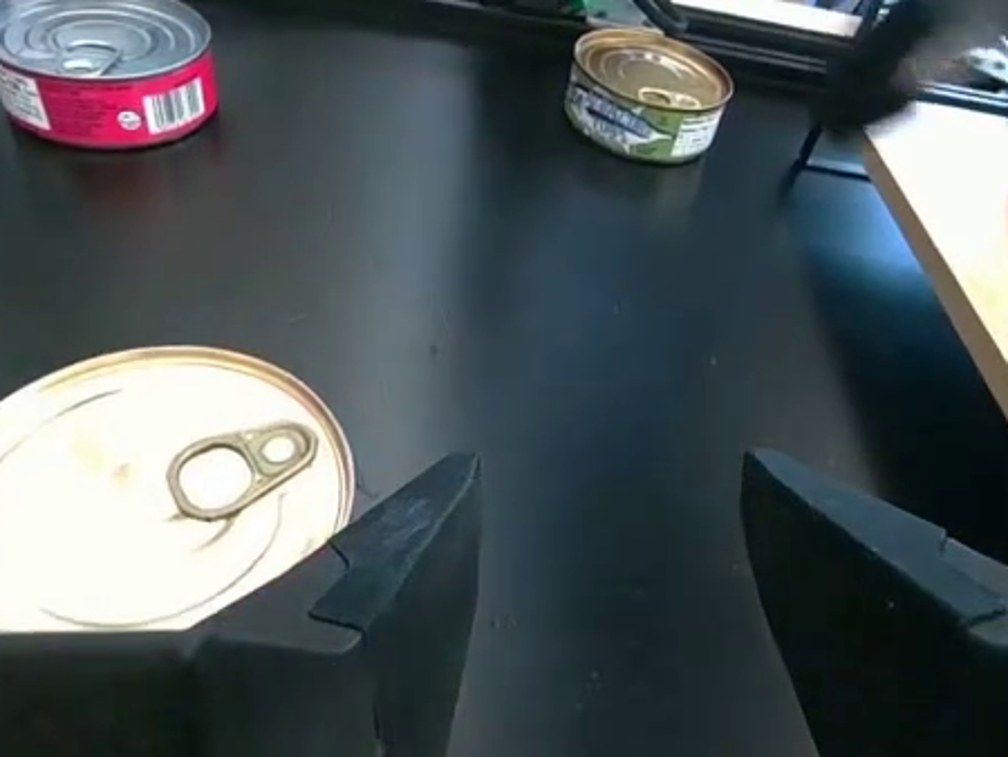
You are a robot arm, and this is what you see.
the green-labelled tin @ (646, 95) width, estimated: 8.2 cm
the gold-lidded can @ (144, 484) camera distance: 15.6 cm
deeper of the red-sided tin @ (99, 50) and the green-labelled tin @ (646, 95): the green-labelled tin
